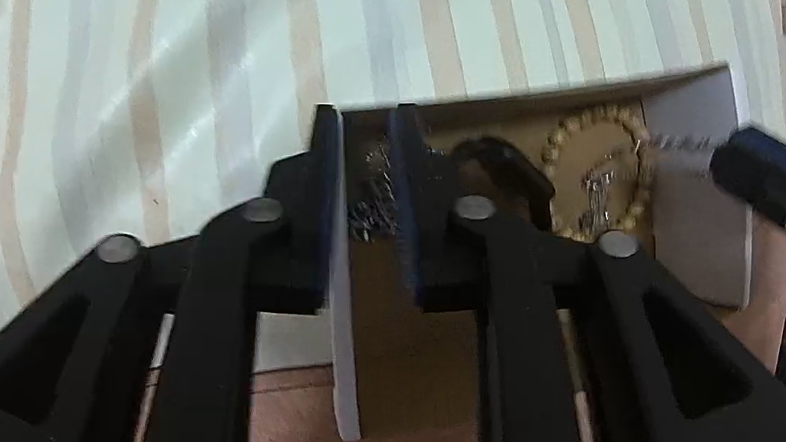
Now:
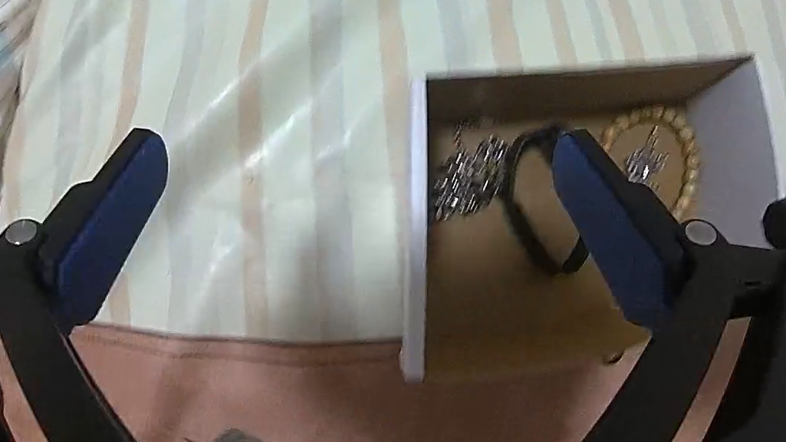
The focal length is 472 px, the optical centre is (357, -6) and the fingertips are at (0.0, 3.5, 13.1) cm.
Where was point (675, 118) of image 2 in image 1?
[631, 118]
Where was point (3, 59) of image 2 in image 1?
out of view
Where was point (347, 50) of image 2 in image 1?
[253, 42]
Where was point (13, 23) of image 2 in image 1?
out of view
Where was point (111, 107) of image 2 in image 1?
[1, 112]
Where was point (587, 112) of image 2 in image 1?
[532, 112]
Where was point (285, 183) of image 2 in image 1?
[192, 201]
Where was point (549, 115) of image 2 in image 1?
[486, 121]
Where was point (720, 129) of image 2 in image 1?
[683, 131]
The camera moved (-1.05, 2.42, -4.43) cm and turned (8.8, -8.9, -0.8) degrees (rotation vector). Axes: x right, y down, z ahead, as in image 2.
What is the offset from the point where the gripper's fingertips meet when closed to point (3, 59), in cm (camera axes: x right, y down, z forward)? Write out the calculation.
Same point in image 1: out of view, so can't triangulate
Depth by eye ~ 24.7 cm
Right of the camera ~ -23.6 cm
Down from the camera ~ 4.3 cm
From the fingertips = (right, down, depth) - fingertips = (-23.6, 4.3, 24.7) - (0.0, 3.5, 13.1) = (-23.6, 0.8, 11.6) cm
Would closing now pinch that exact spot? no
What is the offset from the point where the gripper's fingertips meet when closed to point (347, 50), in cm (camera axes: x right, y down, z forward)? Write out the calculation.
Same point in image 1: (253, 42)
Lens distortion: small
With the camera's turn undone = (253, 42) rotated by (-8.8, 8.9, 0.8) degrees = (325, 114)
Parallax in y = 114 - 50 = 64 px
Pixels from centre = 114 - (-6) = 120 px
Depth = (focal length * move down - pixels from centre * move ahead) / parallax = (472 * 2.42 - 120 * (-4.43)) / 64 = (1142.24 - (-531.6)) / 64 = 1673.84 / 64 = 26.2 cm
Right of the camera = (x - centre x) * depth / focal length = (347 - 357) * 26.2 / 472 = -0.6 cm
Down from the camera = (y - centre y) * depth / focal length = (50 - (-6)) * 26.2 / 472 = 3.1 cm
From the fingertips = (right, down, depth) - fingertips = (-0.6, 3.1, 26.2) - (0.0, 3.5, 13.1) = (-0.6, -0.4, 13.1) cm
Would closing now pinch that exact spot? no
